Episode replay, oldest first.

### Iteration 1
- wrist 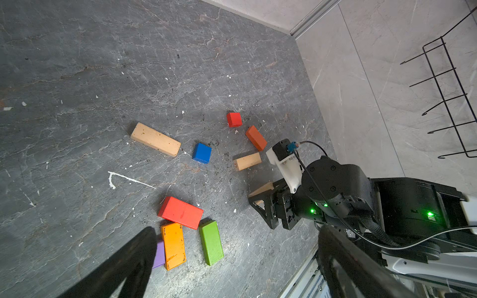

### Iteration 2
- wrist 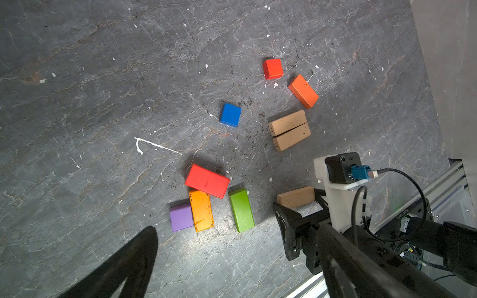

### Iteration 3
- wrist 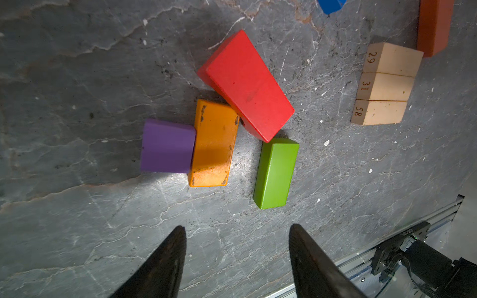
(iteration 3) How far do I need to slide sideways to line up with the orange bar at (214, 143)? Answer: 0.6 inches left
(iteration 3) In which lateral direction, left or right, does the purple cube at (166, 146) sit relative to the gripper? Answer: left
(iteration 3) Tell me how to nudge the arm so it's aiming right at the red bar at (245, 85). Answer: 0.2 inches right, 2.8 inches up
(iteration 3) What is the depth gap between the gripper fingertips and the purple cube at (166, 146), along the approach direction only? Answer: 1.2 inches
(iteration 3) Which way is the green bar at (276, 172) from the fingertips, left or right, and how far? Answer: 1.4 inches right
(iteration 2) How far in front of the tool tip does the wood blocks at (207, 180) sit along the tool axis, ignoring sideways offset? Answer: 5.3 inches
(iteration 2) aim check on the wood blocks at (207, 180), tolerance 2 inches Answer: no
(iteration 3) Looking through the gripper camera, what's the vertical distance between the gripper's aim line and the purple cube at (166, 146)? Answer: 1.5 inches up
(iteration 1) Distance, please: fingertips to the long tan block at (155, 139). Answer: 9.3 inches
